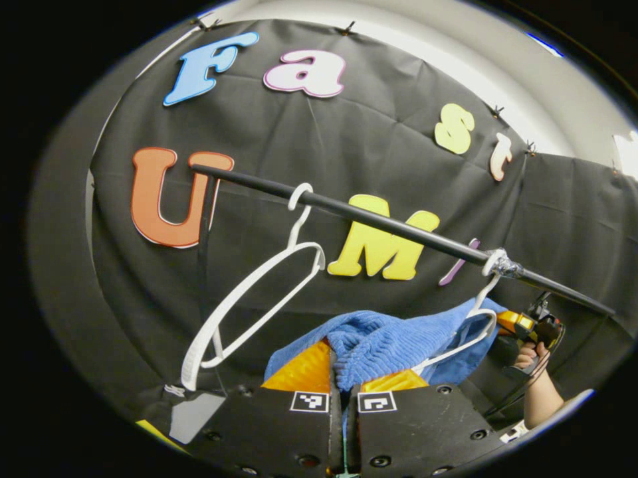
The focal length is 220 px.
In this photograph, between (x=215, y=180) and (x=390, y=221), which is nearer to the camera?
(x=390, y=221)

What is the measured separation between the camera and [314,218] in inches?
22.33

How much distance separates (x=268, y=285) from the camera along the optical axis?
602 mm

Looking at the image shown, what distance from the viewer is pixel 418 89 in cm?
45.8

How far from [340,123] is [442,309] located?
951 millimetres

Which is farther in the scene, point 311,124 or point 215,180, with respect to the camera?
point 311,124

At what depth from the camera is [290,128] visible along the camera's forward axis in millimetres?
459

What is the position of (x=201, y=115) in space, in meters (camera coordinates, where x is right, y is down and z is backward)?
(-0.307, -0.346, -0.384)

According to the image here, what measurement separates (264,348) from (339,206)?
747mm

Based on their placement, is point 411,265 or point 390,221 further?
point 411,265

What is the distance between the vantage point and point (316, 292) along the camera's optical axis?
0.649m

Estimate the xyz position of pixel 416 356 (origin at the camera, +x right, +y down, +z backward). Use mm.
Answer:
(52, 75, -92)

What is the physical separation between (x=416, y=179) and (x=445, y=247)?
48.7 centimetres

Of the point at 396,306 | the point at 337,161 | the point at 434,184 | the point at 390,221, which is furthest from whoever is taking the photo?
the point at 396,306

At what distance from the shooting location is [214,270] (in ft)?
1.805

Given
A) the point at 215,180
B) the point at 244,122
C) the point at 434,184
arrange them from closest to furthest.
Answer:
the point at 215,180 → the point at 244,122 → the point at 434,184

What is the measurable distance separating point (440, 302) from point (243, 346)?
2.821 ft

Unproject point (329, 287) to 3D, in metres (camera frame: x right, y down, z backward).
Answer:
(0.030, 0.175, -0.653)

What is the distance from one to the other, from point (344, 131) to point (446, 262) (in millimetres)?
639

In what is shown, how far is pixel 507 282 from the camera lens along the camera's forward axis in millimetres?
681

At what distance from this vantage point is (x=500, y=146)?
55.9cm

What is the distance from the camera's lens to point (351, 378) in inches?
3.03

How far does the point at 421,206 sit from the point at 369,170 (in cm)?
23.3
